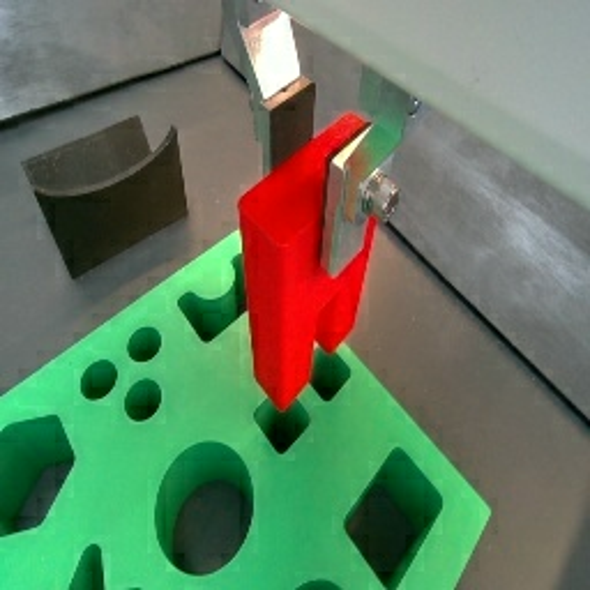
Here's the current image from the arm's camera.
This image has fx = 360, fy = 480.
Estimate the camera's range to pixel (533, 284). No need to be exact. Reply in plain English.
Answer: From the lens, pixel (533, 284) is about 12 inches away.
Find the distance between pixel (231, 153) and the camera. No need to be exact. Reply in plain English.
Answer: Pixel (231, 153) sits 17 inches from the camera.
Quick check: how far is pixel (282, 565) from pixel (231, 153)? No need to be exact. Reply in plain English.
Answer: From pixel (282, 565) to pixel (231, 153) it is 14 inches.
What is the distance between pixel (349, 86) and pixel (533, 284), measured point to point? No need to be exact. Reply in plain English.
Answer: The straight-line distance between pixel (349, 86) and pixel (533, 284) is 10 inches.
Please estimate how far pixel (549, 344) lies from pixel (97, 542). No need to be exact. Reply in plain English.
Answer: Taking depth into account, pixel (549, 344) and pixel (97, 542) are 14 inches apart.
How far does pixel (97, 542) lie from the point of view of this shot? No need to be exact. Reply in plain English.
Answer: From the lens, pixel (97, 542) is about 7 inches away.
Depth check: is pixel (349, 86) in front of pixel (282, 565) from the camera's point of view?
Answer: nope
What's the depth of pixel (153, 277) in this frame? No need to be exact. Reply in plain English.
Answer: Seen from the camera, pixel (153, 277) lies at a depth of 13 inches.
